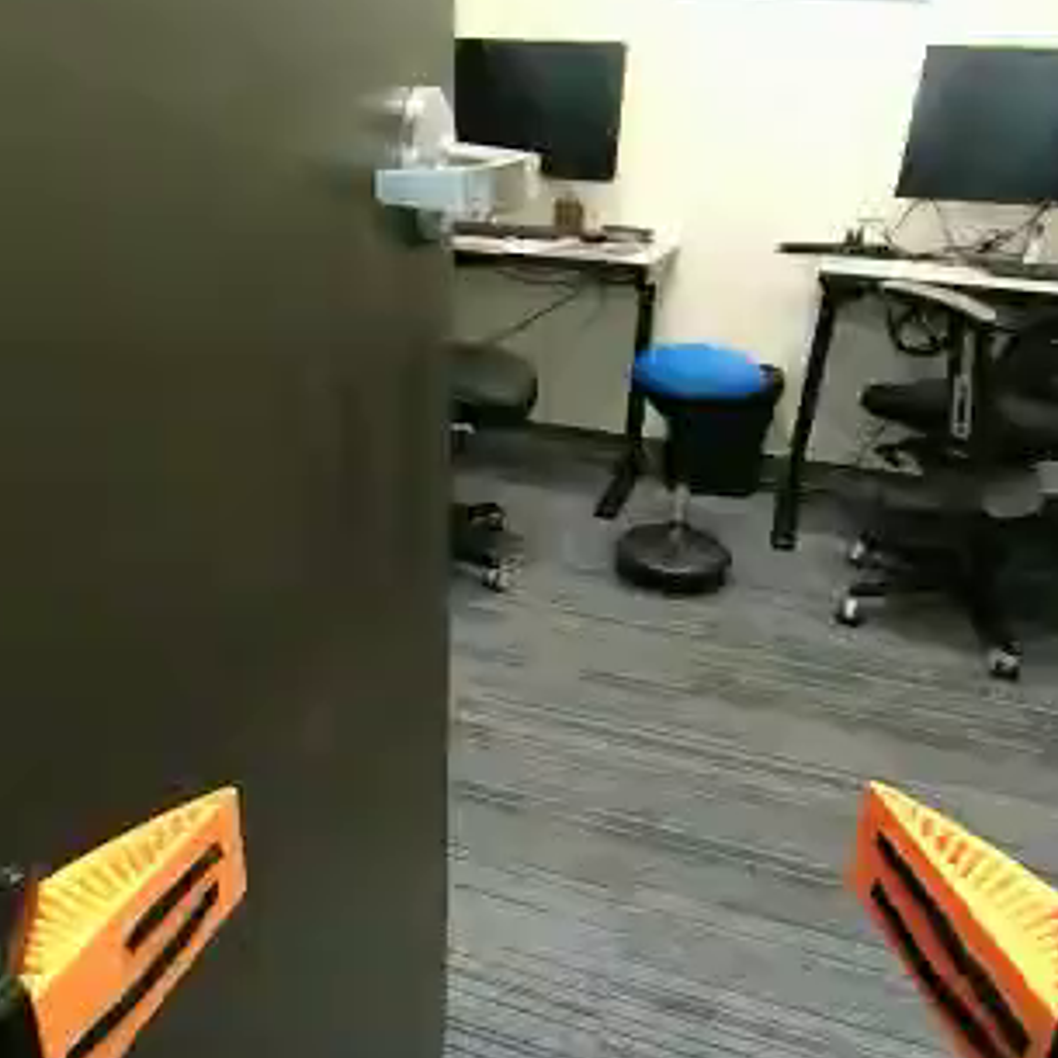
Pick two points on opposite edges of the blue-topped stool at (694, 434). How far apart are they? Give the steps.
True size ≈ 60.9 cm
Endpoints: (656, 586), (717, 344)
Size in the image = sqrt((717 - 656)^2 + (586 - 344)^2) = 250 px
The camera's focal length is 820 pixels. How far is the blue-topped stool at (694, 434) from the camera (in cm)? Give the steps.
Depth = focal length * true size / size in the image = 820 * 60.9 / 250 = 199.8 cm
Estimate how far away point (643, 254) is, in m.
2.33
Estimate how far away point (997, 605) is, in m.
2.04
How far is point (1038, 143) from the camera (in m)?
2.08
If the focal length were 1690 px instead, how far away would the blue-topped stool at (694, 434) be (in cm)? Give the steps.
Depth = focal length * true size / size in the image = 1690 * 60.9 / 250 = 411.7 cm
